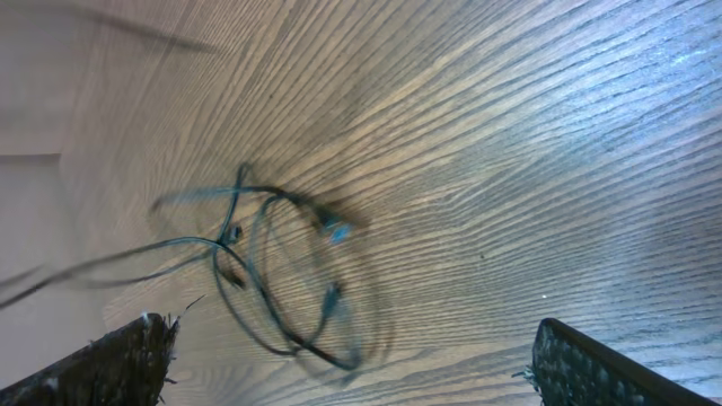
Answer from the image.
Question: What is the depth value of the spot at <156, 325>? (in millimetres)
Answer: 85 mm.

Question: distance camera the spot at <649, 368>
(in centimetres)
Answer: 16.7 cm.

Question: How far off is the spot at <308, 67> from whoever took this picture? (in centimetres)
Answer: 27.6 cm.

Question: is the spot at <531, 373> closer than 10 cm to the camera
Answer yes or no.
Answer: No.

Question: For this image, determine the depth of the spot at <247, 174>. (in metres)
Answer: 0.355 m.

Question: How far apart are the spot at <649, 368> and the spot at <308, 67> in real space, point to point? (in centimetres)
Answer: 27.0 cm.

